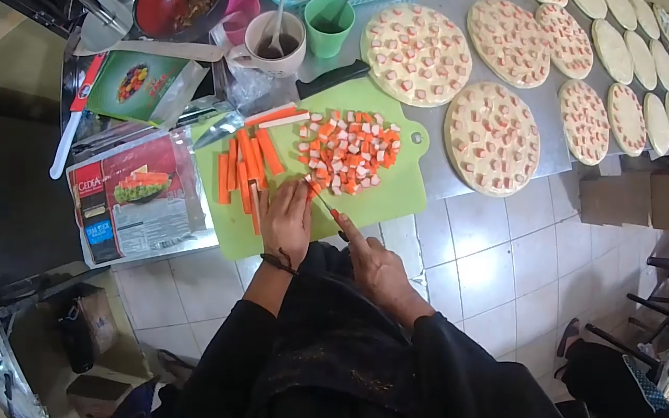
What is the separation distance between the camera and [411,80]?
48.3 cm

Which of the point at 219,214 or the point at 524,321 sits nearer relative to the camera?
the point at 219,214

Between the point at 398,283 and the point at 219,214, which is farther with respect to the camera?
the point at 219,214

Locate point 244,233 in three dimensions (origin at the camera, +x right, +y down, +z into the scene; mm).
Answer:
(-144, 40, 497)

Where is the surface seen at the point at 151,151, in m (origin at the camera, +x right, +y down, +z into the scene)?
(-0.299, -0.096, 0.458)

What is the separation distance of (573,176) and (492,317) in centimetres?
84.6

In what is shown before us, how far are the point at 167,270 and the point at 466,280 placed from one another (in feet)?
4.31

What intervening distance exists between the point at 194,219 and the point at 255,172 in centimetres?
13.8

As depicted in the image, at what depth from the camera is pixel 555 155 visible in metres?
0.54

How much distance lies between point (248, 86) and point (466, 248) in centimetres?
115.1

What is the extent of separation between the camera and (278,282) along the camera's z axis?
1.428 ft

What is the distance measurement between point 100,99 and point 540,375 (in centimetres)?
219.7

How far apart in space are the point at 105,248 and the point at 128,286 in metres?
0.94

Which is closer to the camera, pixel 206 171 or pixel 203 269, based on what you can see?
pixel 206 171

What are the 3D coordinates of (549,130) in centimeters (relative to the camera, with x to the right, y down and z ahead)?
(44.8, -16.1, 54.1)

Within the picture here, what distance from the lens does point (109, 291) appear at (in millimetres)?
1174

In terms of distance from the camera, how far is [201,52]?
38.8 cm

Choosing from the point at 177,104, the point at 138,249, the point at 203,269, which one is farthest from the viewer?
the point at 203,269

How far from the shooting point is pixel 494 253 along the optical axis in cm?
131.6

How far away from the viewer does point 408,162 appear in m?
0.51

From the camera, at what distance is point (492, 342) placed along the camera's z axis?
1344mm

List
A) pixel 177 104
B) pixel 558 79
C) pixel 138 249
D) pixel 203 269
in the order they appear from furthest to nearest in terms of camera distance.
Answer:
pixel 203 269 → pixel 558 79 → pixel 138 249 → pixel 177 104

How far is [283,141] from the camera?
1.627 feet
